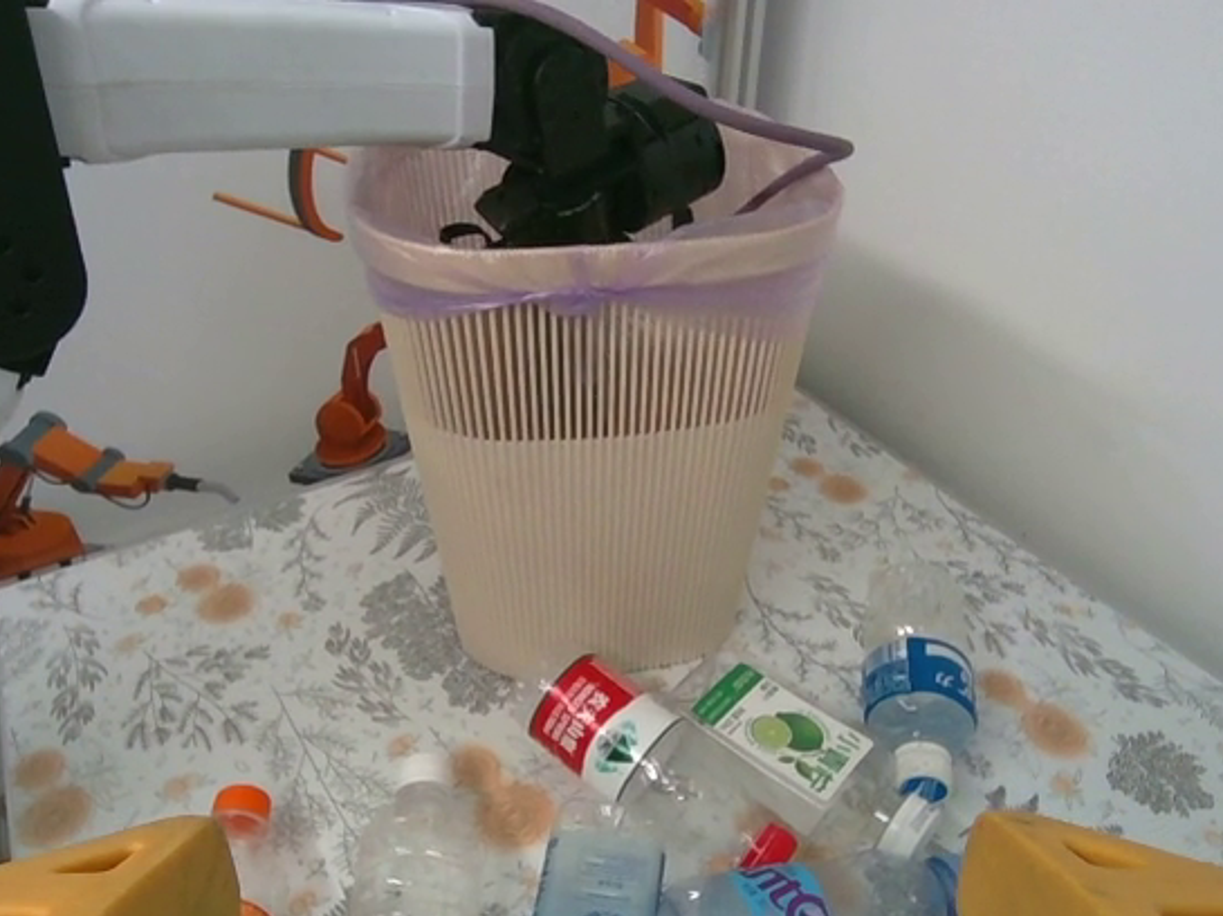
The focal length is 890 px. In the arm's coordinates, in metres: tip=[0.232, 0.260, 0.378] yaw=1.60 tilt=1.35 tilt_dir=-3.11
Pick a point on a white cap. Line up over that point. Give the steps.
White cap: at (921, 762)
Spot straight below the gripper: below the image
Error right in the image: about 0.183 m
Error up in the image: about 0.250 m
Image right, in the arm's axes = (cos(yaw), sin(yaw)) = (cos(1.60), sin(1.60)) = (-0.029, 1.000)
Image up, in the arm's axes = (-sin(yaw), cos(yaw)) = (-1.000, -0.029)
Move = error right * image right + error up * image up = 0.183 * (-0.029, 1.000) + 0.250 * (-1.000, -0.029) = (-0.255, 0.176) m
Goal = tip + move = (0.232, 0.260) + (-0.255, 0.176) = (-0.023, 0.436) m
Length of the move = sqrt((-0.255)^2 + 0.176^2) = 0.310 m
Lined up before the move (within 0.02 m)? 0.310 >= 0.02, so no
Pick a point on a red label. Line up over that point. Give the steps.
Red label: at (586, 694)
Spot straight below the gripper: below the image
Error right in the image: about -0.001 m
Error up in the image: about 0.274 m
Image right, in the arm's axes = (cos(yaw), sin(yaw)) = (cos(1.60), sin(1.60)) = (-0.029, 1.000)
Image up, in the arm's axes = (-sin(yaw), cos(yaw)) = (-1.000, -0.029)
Move = error right * image right + error up * image up = -0.001 * (-0.029, 1.000) + 0.274 * (-1.000, -0.029) = (-0.274, -0.009) m
Goal = tip + move = (0.232, 0.260) + (-0.274, -0.009) = (-0.042, 0.251) m
Length of the move = sqrt((-0.274)^2 + (-0.009)^2) = 0.274 m
Lined up before the move (within 0.02 m)? 0.274 >= 0.02, so no
